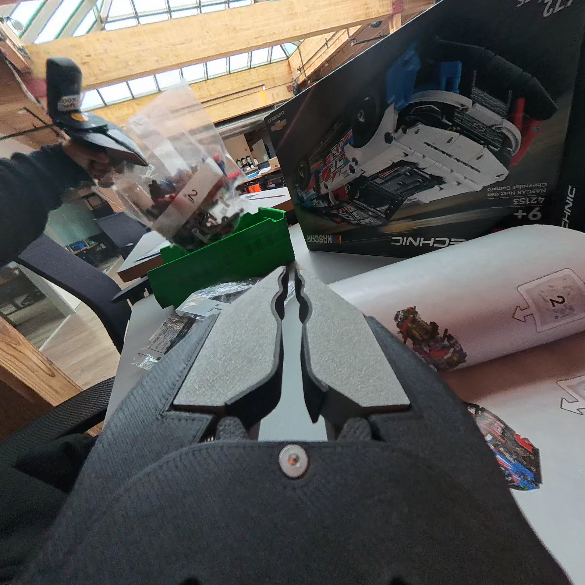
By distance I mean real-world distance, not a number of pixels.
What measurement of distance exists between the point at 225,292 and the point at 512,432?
376mm

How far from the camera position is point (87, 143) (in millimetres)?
438

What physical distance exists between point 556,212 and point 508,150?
7.4cm

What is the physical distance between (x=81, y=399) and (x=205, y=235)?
0.357 meters

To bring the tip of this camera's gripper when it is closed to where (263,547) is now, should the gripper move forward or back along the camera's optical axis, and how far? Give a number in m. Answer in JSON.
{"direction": "back", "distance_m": 0.113}

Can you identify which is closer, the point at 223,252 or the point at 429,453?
the point at 429,453

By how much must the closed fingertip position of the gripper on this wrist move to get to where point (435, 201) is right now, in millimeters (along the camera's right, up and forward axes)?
(182, 102, 158)

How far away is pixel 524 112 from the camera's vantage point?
0.216m

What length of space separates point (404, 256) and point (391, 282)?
212 millimetres

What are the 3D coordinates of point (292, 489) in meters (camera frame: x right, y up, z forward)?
(0.000, -0.037, 0.046)

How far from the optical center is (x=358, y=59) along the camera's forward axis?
0.930 ft

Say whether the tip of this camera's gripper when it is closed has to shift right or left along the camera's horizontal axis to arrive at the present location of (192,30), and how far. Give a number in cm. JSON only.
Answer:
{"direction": "left", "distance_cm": 166.4}

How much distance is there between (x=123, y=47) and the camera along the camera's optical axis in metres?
3.873

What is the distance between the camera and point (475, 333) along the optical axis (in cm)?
16.9

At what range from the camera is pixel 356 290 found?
0.206 meters

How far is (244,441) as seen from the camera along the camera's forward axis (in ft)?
0.177

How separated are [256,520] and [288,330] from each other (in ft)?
0.925

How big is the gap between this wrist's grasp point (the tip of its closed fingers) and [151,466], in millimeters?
117

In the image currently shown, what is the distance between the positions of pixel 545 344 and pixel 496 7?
10.61 inches

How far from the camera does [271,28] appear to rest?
4.424m

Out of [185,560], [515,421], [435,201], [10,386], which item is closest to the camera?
[185,560]

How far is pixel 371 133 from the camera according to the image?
1.057 feet

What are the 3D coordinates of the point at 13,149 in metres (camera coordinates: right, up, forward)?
(-5.439, 2.780, 4.780)

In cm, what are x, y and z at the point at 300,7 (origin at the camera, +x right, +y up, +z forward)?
(14.2, 520.5, 448.6)

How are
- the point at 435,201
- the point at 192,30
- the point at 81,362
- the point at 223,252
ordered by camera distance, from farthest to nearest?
1. the point at 192,30
2. the point at 81,362
3. the point at 223,252
4. the point at 435,201

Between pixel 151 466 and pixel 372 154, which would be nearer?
pixel 151 466

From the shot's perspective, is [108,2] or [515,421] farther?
[108,2]
